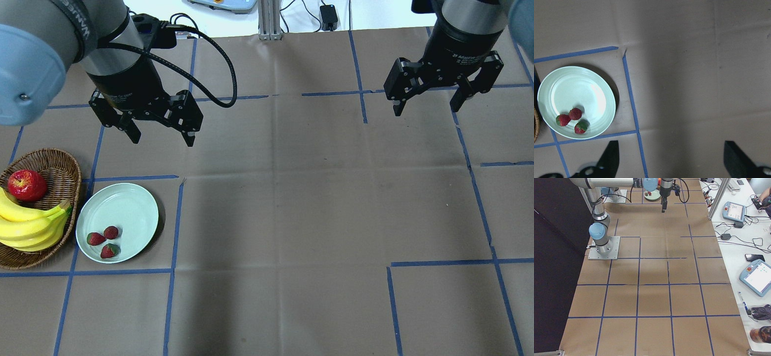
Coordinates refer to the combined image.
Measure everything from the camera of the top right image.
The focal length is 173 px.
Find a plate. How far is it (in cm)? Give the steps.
Location: (574, 89)
Endpoints: (542, 80), (609, 125)
Size in the image = √((609 - 542)² + (125 - 80)²) = 81 px
Physical size ≈ 19.9 cm
Distance from the camera = focal length · physical size / size in the image = 173 · 19.9 / 81 = 42.5 cm
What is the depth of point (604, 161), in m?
0.108
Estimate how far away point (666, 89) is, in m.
0.467
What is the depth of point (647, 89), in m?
0.465
